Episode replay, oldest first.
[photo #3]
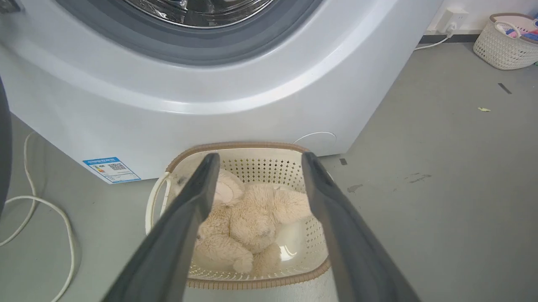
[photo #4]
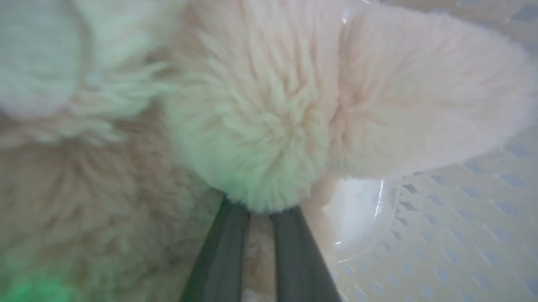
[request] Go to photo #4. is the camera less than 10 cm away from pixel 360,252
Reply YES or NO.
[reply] NO.
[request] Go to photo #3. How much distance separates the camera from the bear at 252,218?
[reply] 36.0 cm.
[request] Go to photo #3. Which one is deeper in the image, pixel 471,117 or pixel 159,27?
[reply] Pixel 471,117.
